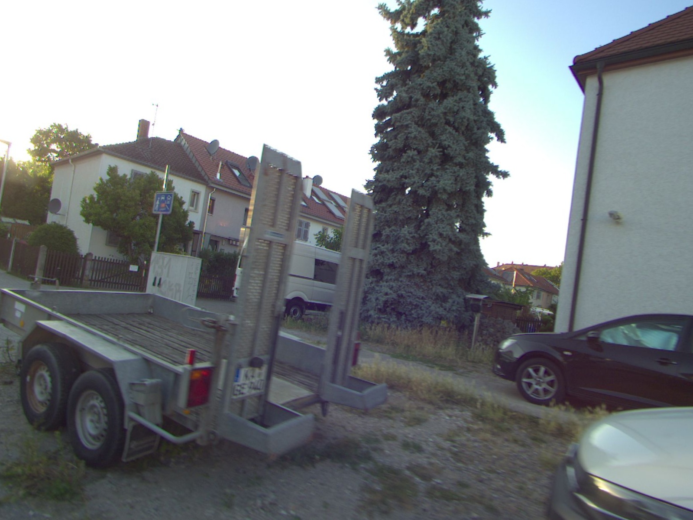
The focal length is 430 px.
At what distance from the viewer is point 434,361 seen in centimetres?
872

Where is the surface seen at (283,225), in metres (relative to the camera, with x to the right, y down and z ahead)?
(-0.43, -0.23, 2.93)

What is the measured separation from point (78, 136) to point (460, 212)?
173 ft

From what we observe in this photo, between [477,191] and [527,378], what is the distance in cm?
691

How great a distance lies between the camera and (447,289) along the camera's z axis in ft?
36.3

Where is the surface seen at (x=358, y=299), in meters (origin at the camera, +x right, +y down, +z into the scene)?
(0.12, 0.36, 4.07)

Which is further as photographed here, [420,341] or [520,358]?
[420,341]

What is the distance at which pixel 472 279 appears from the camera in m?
11.5

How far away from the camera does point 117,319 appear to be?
199 inches

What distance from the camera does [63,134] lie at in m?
49.0

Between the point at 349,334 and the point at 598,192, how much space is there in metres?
6.80

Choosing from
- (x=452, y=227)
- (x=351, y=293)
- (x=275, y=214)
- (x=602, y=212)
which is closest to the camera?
(x=275, y=214)

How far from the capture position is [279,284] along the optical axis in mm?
2998

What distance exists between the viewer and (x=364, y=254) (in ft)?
13.1

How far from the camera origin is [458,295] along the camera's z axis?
11.0m

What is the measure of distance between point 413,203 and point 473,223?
1600 millimetres

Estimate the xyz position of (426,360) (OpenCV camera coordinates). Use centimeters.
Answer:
(161, 196, 862)

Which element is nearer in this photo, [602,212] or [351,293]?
[351,293]

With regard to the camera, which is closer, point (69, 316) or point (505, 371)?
point (69, 316)

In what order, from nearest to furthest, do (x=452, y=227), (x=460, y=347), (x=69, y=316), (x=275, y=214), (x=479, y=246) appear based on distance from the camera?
(x=275, y=214) → (x=69, y=316) → (x=460, y=347) → (x=452, y=227) → (x=479, y=246)

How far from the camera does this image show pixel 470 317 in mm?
11201

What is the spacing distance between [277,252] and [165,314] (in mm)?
3245

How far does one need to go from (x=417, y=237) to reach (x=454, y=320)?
87.2 inches
